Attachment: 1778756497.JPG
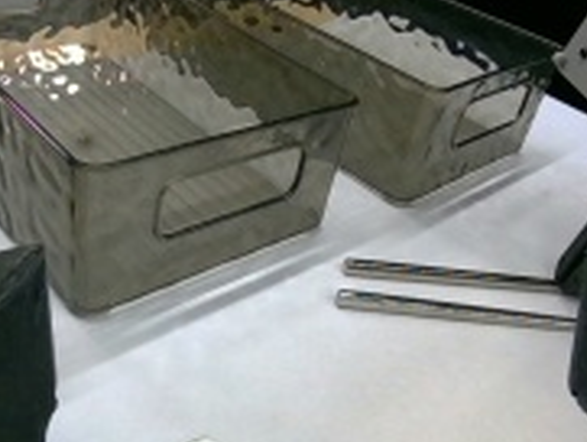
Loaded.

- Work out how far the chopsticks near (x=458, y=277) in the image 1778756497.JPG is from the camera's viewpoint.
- Approximately 369 mm.
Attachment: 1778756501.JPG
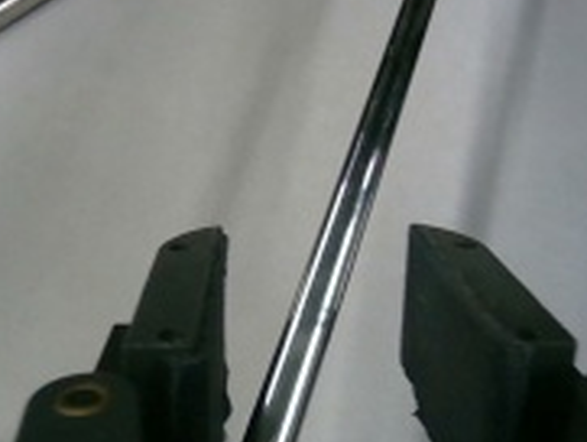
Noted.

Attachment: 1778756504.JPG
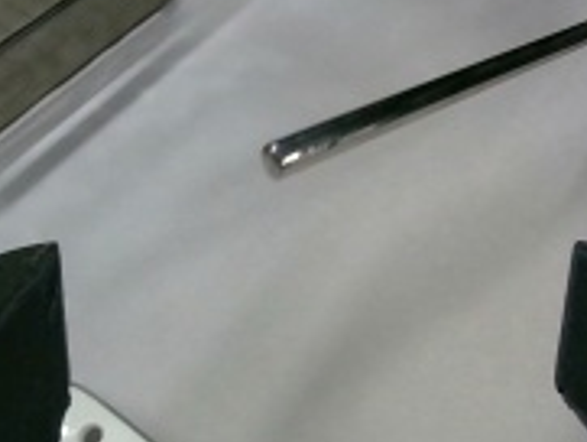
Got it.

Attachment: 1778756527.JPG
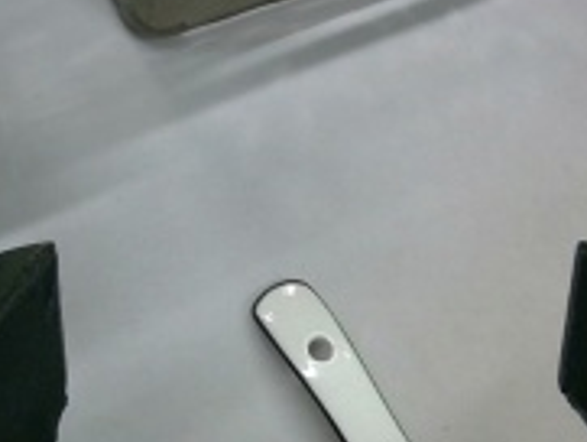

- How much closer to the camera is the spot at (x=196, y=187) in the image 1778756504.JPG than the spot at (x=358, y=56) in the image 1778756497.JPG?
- 181 mm.
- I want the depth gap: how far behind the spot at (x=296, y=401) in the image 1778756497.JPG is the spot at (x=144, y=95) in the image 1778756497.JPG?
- Approximately 185 mm.
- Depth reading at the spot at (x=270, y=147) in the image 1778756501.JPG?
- Approximately 191 mm.
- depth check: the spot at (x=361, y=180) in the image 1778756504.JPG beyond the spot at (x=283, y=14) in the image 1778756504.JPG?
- No.
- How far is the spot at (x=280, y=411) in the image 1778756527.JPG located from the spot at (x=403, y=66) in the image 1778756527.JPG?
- Approximately 110 mm.
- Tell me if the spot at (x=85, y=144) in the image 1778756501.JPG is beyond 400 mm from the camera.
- No.
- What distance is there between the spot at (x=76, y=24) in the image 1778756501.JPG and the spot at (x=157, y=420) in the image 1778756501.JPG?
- Approximately 169 mm.
